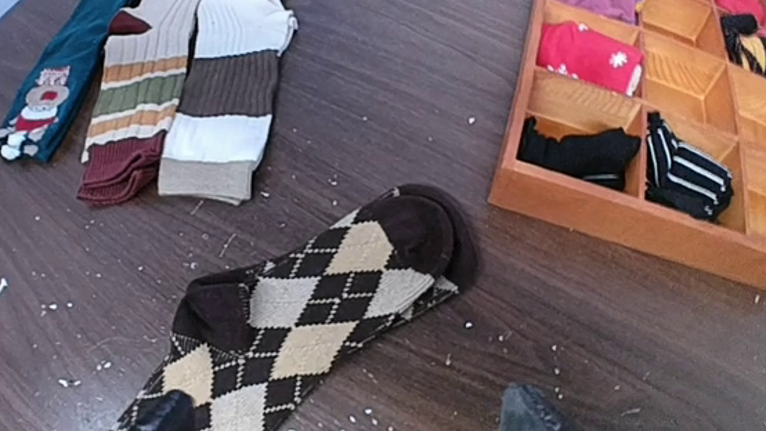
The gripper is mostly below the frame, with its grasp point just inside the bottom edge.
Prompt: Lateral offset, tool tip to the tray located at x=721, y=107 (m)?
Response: 0.307 m right

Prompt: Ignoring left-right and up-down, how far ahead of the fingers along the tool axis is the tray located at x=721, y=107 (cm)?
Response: 22.7 cm

